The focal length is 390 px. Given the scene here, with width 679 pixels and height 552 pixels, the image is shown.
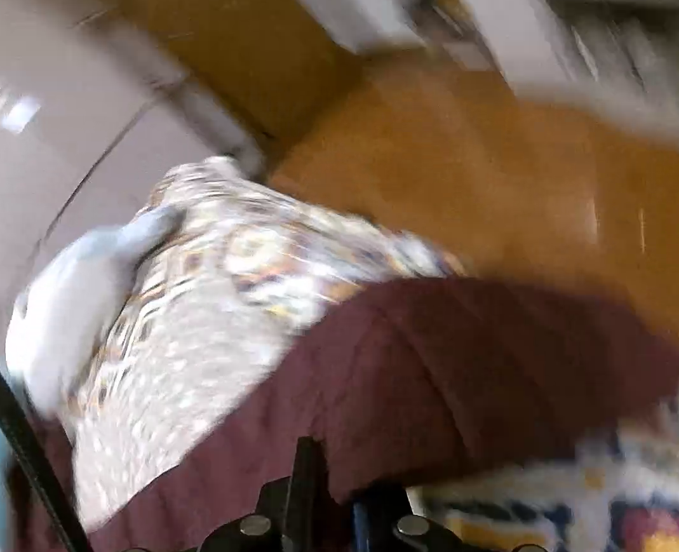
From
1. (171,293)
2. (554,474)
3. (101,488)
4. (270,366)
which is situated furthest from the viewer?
(171,293)

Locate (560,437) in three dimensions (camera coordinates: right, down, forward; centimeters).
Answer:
(8.1, 5.4, 11.5)

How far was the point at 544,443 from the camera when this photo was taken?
0.377ft

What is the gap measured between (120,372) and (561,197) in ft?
3.468

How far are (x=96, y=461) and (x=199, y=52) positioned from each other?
7.960 feet

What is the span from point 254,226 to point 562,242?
0.737m

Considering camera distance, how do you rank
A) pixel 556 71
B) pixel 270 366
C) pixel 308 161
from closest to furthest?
pixel 270 366
pixel 556 71
pixel 308 161

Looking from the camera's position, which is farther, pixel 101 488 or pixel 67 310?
pixel 67 310

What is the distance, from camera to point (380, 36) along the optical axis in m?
2.262

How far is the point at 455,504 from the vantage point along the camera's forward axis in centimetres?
12.6

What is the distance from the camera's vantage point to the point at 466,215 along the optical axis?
108.6cm

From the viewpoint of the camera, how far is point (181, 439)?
28.3 centimetres

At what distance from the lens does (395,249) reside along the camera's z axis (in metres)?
0.317

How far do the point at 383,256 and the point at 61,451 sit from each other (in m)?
0.531

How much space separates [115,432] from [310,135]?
2115mm

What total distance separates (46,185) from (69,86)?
18.66 inches

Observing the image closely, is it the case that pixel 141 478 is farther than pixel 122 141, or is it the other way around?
pixel 122 141

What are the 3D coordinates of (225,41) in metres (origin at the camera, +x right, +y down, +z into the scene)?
(-0.689, -1.541, 2.112)

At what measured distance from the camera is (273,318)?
31.1cm

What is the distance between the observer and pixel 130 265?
632mm

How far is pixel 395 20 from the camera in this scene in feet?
6.689

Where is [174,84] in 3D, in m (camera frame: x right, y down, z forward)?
(-0.960, -1.205, 2.017)
